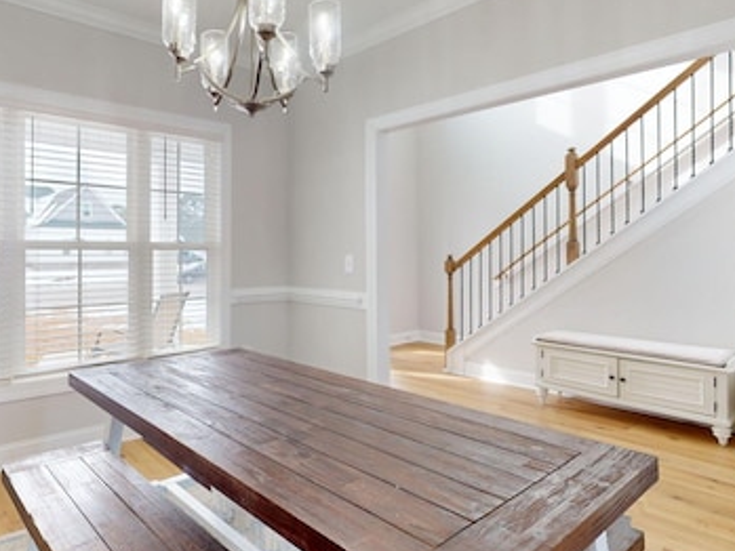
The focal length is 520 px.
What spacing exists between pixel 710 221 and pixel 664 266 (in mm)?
422

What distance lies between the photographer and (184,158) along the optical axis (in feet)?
10.8

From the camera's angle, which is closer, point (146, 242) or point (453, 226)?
point (146, 242)

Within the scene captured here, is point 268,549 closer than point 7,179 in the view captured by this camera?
Yes

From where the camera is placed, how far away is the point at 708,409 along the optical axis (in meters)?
3.81

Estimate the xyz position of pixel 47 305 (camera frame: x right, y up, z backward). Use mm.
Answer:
(-1840, -180, -2688)

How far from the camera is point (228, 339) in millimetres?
3507

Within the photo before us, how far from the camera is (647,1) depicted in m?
2.43

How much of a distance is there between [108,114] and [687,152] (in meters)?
4.64

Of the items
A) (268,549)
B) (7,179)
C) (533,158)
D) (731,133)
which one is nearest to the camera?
(268,549)

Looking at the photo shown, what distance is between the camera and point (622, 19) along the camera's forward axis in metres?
2.49

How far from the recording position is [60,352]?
2.76 meters

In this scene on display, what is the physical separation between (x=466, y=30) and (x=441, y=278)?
4318 millimetres

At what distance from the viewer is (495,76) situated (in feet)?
9.38

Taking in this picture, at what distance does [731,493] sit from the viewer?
3068 millimetres

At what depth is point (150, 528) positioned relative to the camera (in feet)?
4.46

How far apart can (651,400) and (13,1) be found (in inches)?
185

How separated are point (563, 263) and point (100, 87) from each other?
14.6ft

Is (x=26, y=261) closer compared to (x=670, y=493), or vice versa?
(x=26, y=261)

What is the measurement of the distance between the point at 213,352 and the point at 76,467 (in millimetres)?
865

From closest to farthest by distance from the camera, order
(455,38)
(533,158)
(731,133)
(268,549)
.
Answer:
1. (268,549)
2. (455,38)
3. (731,133)
4. (533,158)

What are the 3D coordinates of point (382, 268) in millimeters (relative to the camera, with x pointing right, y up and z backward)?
(58, 55, -3450)

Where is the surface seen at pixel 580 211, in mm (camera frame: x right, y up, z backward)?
(1969, 644, -5560)
